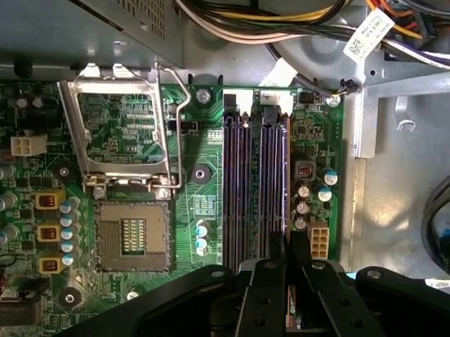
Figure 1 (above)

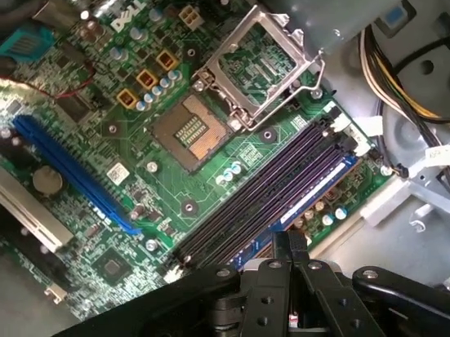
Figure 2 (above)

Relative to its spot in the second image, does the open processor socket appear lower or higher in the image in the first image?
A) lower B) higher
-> A)
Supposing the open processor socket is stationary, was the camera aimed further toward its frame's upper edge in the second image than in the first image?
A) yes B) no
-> B)
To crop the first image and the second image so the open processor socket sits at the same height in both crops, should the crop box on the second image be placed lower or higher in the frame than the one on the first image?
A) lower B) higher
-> B)
